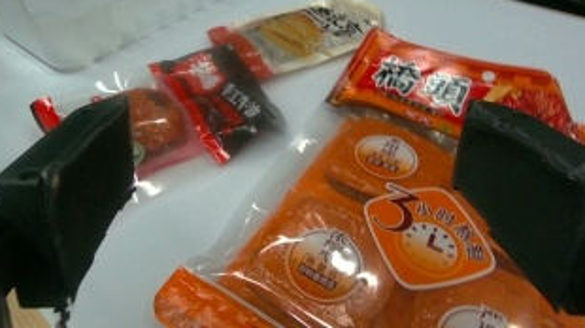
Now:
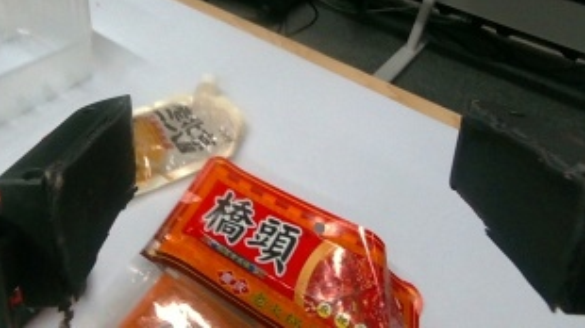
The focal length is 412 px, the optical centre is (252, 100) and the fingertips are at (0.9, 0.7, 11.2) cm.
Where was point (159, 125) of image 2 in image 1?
[309, 17]
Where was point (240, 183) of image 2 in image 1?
[401, 50]
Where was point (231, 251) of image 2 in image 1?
[405, 100]
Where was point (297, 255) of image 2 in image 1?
[470, 99]
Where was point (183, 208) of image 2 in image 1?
[352, 71]
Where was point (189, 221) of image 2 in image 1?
[361, 79]
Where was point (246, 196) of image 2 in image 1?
[410, 59]
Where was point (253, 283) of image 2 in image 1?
[435, 119]
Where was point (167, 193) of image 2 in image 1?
[329, 66]
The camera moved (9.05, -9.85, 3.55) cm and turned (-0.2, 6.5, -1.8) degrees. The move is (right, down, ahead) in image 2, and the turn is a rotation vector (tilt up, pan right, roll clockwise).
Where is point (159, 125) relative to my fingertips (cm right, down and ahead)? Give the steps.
Match in image 1: (309, 17)
Lens distortion: small
Without the rotation = (309, 17) rotated by (0.2, -6.5, 1.8) degrees = (265, 17)
Shift in y = 17 - 125 = -108 px
Pixels from centre = 17 - 100 = -83 px
Depth = (focal length * move down - pixels from centre * move ahead) / shift = (412 * (-9.85) - (-83) * 3.55) / (-108) = (-4058.2 - (-294.65)) / (-108) = -3763.55 / (-108) = 34.8 cm
Right of the camera = (x - centre x) * depth / focal length = (159 - 252) * 34.8 / 412 = -7.9 cm
Down from the camera = (y - centre y) * depth / focal length = (125 - 100) * 34.8 / 412 = 2.1 cm
Offset = (right, down, depth) - fingertips = (-7.9, 2.1, 34.8) - (0.9, 0.7, 11.2) = (-8.8, 1.4, 23.6) cm
Between the fingers? no
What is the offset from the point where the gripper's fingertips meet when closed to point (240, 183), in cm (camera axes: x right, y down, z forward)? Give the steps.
Match in image 1: (401, 50)
Lens distortion: small
Without the rotation = (401, 50) rotated by (0.2, -6.5, 1.8) degrees = (352, 54)
Shift in y = 54 - 183 = -129 px
Pixels from centre = 54 - 100 = -46 px
Depth = (focal length * move down - pixels from centre * move ahead) / shift = (412 * (-9.85) - (-46) * 3.55) / (-129) = (-4058.2 - (-163.3)) / (-129) = -3894.9 / (-129) = 30.2 cm
Right of the camera = (x - centre x) * depth / focal length = (240 - 252) * 30.2 / 412 = -0.9 cm
Down from the camera = (y - centre y) * depth / focal length = (183 - 100) * 30.2 / 412 = 6.1 cm
Offset = (right, down, depth) - fingertips = (-0.9, 6.1, 30.2) - (0.9, 0.7, 11.2) = (-1.8, 5.4, 19.0) cm
Between the fingers? no
